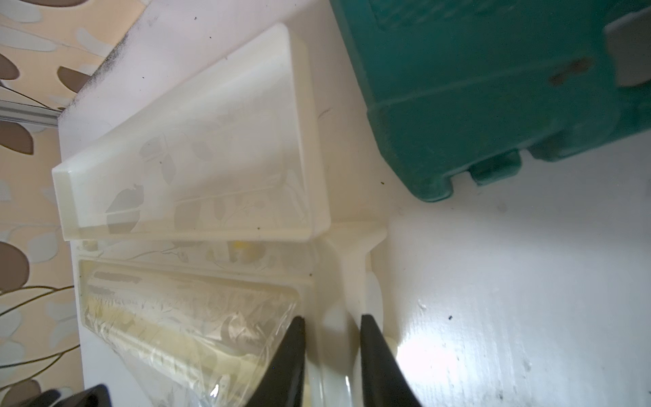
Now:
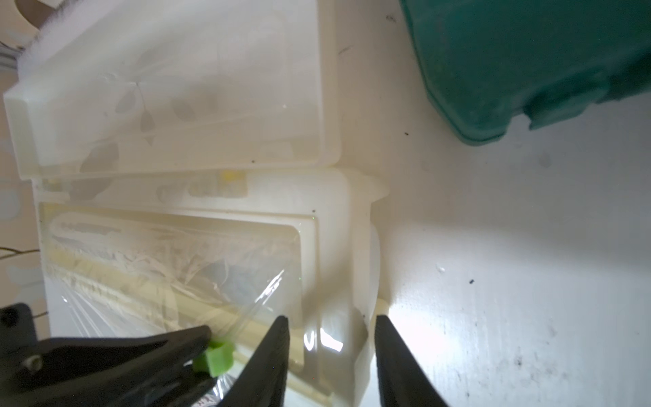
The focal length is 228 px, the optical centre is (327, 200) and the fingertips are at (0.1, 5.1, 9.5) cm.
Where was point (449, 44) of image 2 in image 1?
[390, 132]
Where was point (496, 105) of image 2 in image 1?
[431, 182]
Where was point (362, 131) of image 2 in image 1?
[346, 181]
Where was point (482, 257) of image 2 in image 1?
[458, 294]
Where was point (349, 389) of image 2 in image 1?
out of view
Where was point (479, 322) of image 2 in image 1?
[461, 356]
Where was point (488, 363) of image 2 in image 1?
[473, 397]
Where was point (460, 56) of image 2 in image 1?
[399, 142]
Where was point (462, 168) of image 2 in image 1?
[433, 214]
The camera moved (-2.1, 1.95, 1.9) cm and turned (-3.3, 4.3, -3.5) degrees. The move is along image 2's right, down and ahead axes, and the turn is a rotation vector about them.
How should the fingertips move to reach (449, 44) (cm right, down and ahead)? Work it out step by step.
Match in image 1: (390, 132)
Lens distortion: small
With the camera's turn undone = (390, 132) rotated by (3.3, -4.3, 3.5) degrees = (377, 122)
Disparity in y = 122 − 44 = 78 px
Pixels from centre = 122 − 200 = -78 px
Depth = (focal length × move down − pixels from centre × move ahead) / disparity = (228 × 1.95 − (-78) × 1.9) / 78 = (444.6 − (-148.2)) / 78 = 592.8 / 78 = 7.6 cm
Right of the camera ≈ 4.0 cm
Down from the camera ≈ -4.9 cm
Offset = (right, down, depth) − fingertips = (4.0, -4.9, 7.6) − (0.1, 5.1, 9.5) = (3.9, -10.0, -1.9) cm
Is that point where the fingertips would close? no
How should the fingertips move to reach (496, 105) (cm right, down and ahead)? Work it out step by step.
Match in image 1: (431, 182)
Lens distortion: small
With the camera's turn undone = (431, 182) rotated by (3.3, -4.3, 3.5) degrees = (413, 175)
Disparity in x = 413 − 496 = -83 px
Pixels from centre = 413 − 327 = 86 px
Depth = (focal length × move right − pixels from centre × move ahead) / disparity = (228 × (-2.1) − 86 × 1.9) / (-83) = (-478.8 − 163.4) / (-83) = -642.2 / (-83) = 7.7 cm
Right of the camera ≈ 5.7 cm
Down from the camera ≈ -3.0 cm
Offset = (right, down, depth) − fingertips = (5.7, -3.0, 7.7) − (0.1, 5.1, 9.5) = (5.6, -8.1, -1.8) cm
Is that point where the fingertips would close? no
